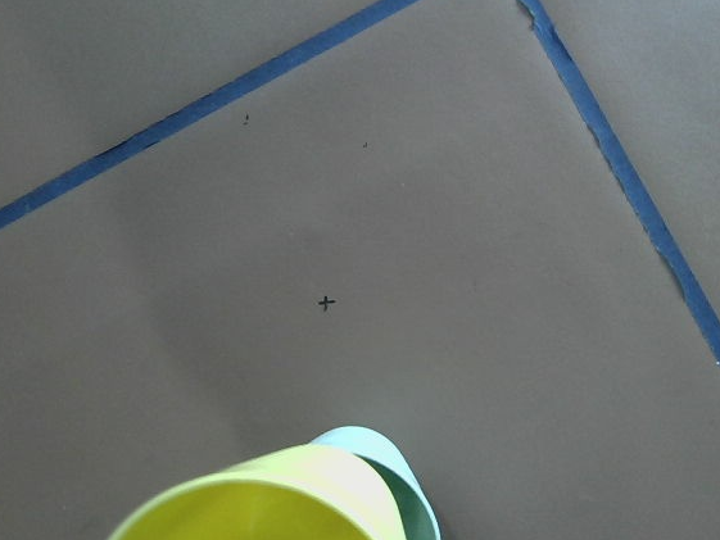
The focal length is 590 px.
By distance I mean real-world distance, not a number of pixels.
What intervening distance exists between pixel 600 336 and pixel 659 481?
7.7 cm

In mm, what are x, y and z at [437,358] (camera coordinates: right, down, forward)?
(39, 45, 303)

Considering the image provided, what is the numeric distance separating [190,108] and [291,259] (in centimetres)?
9.7

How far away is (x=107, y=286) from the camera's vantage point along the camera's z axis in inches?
12.37

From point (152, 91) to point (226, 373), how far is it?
0.15 m

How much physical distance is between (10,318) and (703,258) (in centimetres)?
36.1

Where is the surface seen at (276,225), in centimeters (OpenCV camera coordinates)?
(-4.4, -2.3, 31.0)

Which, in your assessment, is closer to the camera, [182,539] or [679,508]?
[182,539]

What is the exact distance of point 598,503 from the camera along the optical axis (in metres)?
0.30

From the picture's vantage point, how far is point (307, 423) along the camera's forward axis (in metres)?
0.31

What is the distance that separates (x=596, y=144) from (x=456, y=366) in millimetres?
133

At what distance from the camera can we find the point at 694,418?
29.5 cm

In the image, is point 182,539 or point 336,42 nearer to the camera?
point 182,539

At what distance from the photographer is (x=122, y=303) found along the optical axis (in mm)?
313

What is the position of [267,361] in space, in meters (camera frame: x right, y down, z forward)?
(-0.048, 0.047, 0.308)

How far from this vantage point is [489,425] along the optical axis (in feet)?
0.98

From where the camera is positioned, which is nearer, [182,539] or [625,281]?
[182,539]

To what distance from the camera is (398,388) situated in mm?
304

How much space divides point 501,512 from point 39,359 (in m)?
0.25

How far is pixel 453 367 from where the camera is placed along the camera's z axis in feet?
0.99

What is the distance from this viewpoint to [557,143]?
0.30 meters
